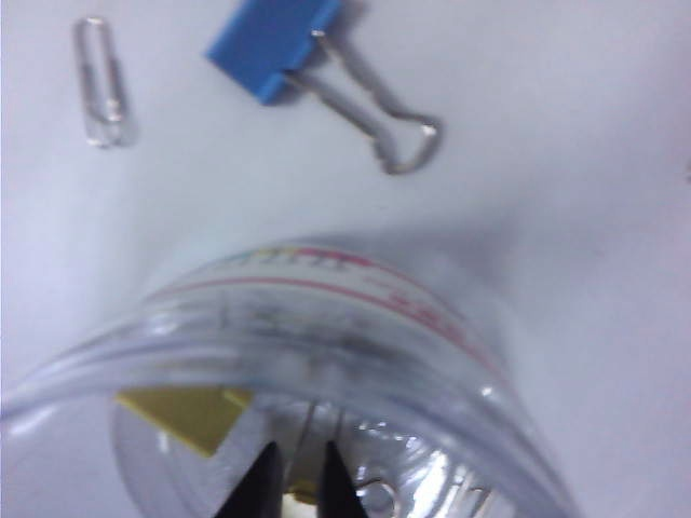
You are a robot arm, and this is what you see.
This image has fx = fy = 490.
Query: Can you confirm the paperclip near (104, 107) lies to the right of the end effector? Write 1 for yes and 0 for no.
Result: 0
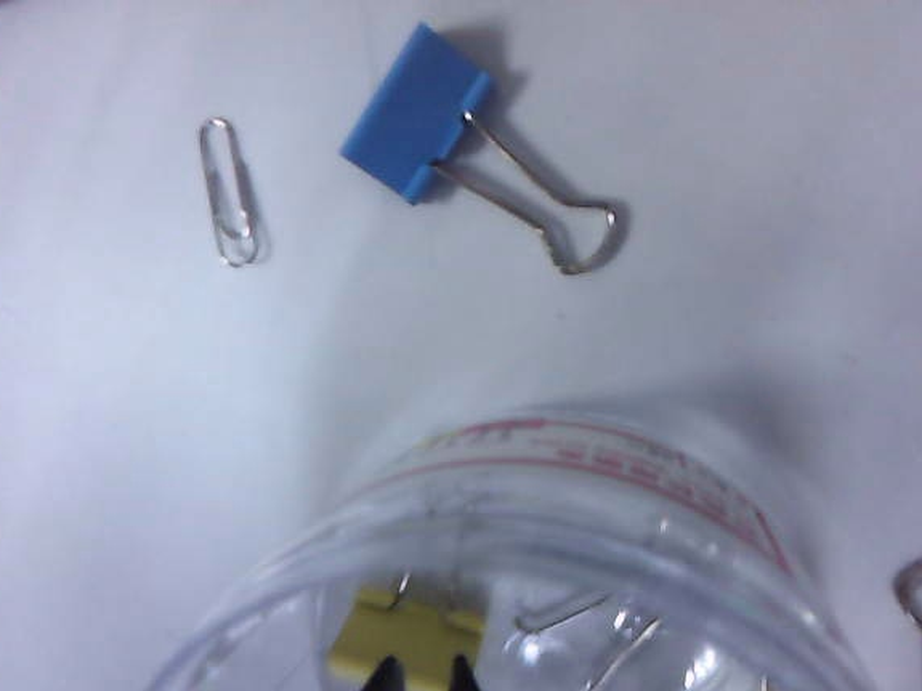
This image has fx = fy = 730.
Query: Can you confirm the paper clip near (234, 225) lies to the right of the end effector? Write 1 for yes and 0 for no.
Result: 0
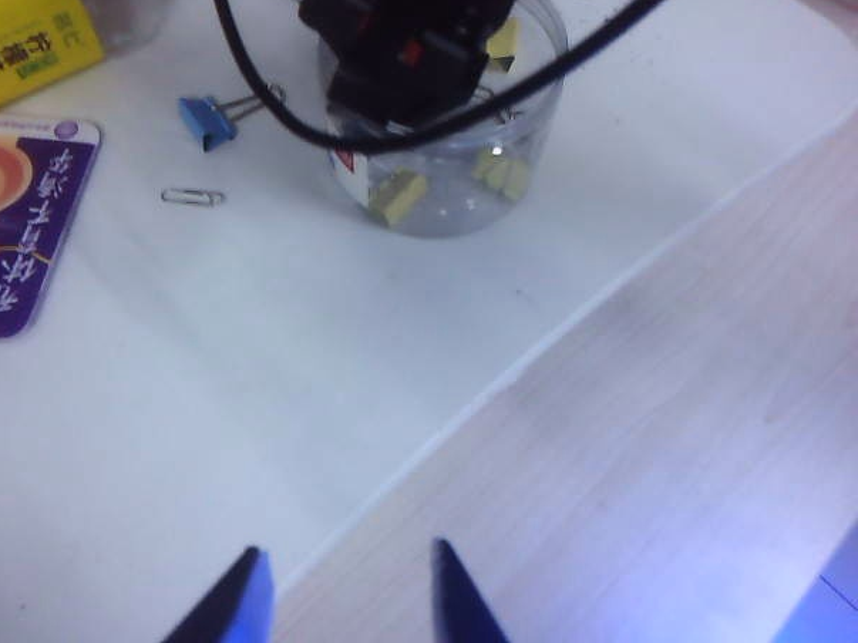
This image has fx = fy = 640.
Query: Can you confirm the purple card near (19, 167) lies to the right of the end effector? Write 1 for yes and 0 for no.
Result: 0
